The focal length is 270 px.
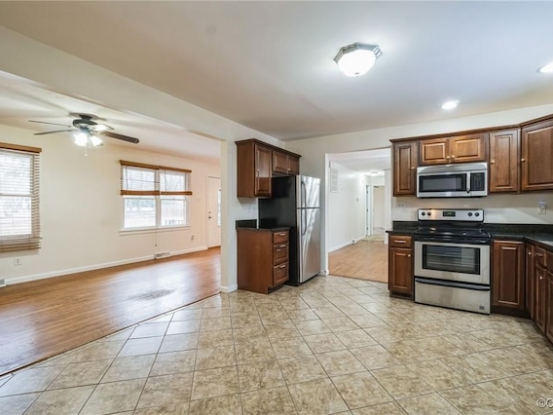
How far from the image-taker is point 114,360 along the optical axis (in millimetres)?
2271

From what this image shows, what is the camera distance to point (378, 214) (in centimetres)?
1207

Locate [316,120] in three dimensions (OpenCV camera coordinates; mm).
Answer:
(614, -1304, 3948)

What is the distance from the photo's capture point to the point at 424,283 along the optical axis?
3320mm

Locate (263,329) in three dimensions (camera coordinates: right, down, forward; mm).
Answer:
(-129, 1269, 2759)

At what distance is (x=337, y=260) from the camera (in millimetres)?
6101

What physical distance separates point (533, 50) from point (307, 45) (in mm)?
1843

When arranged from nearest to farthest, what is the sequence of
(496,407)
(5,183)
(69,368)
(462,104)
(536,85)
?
(496,407), (69,368), (536,85), (462,104), (5,183)

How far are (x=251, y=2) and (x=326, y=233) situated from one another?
3802 millimetres

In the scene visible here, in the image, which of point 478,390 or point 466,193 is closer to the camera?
point 478,390

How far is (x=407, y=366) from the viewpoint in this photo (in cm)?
207

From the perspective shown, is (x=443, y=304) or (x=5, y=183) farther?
(x=5, y=183)

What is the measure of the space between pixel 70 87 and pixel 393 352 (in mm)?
3601

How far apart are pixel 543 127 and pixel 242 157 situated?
12.2 feet

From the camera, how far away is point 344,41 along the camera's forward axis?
202cm

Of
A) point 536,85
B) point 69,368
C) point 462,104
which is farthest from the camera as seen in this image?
point 462,104

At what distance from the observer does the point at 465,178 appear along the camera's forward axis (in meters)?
3.40

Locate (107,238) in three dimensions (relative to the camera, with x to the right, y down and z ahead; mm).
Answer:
(-3564, 651, 5765)

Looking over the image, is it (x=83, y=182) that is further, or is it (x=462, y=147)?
(x=83, y=182)

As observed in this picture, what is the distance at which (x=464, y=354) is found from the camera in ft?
7.28

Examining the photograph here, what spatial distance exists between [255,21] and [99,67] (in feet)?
5.32

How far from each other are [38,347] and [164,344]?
113 cm

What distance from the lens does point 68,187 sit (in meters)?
5.20
